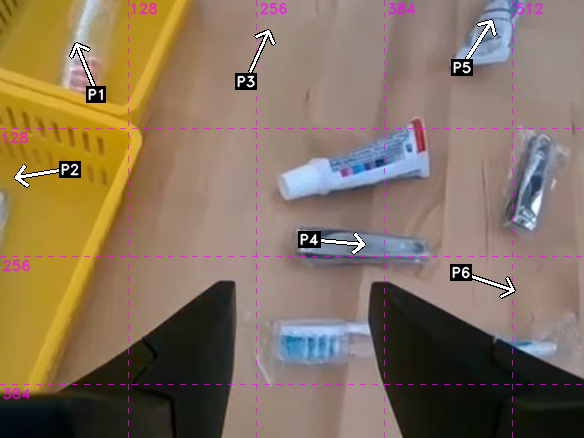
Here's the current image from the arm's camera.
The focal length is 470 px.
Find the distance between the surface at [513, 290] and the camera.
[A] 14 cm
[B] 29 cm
B
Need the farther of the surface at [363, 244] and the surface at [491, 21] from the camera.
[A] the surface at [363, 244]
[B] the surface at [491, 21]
B
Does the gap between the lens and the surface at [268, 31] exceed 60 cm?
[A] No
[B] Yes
A
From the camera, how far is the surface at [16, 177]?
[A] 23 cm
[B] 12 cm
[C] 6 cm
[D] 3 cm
A
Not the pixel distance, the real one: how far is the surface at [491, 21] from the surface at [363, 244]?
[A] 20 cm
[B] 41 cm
A
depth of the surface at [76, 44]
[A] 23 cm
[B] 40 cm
A
